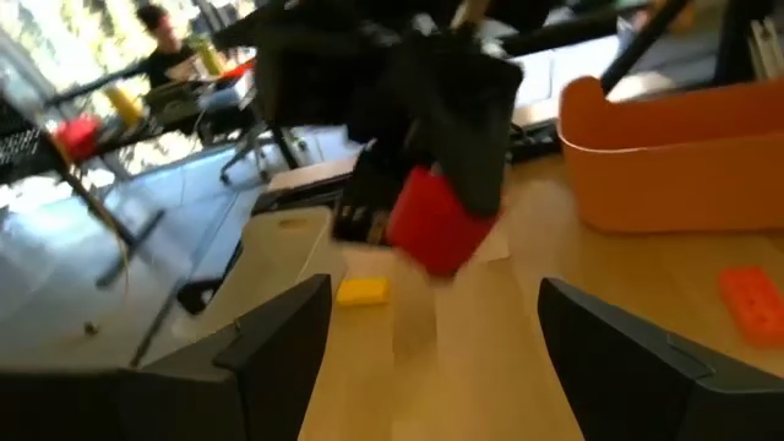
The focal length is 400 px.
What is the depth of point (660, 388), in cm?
6.2
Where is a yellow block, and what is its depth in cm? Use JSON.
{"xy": [360, 292], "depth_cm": 48.1}
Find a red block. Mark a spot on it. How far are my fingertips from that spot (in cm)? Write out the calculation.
Where the fingertips would meet: at (432, 293), depth ≈ 11.0 cm
Red block: at (434, 230), depth ≈ 15.5 cm
Forward = object depth - fingertip depth = 15.5 - 11.0 = 4.5 cm
Right of the fingertips ≈ 0.5 cm
Down from the fingertips ≈ -1.7 cm
Straight-line distance = √(forward² + right² + down²) = √(4.5² + 0.5² + (-1.7)²) = 4.8 cm
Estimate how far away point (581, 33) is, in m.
0.835
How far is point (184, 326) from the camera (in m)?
0.428
